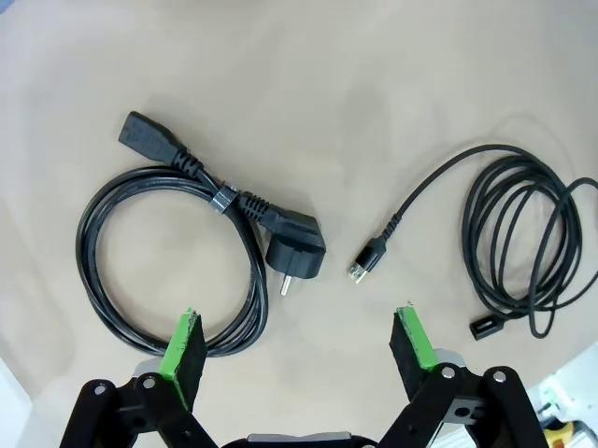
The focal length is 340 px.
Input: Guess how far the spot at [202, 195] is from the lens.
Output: 8.5 inches
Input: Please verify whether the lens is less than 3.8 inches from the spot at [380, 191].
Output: no
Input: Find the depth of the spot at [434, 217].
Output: 9.5 inches
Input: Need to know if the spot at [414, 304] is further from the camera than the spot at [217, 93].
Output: yes
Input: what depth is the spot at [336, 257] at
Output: 9.7 inches
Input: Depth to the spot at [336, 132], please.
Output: 8.6 inches
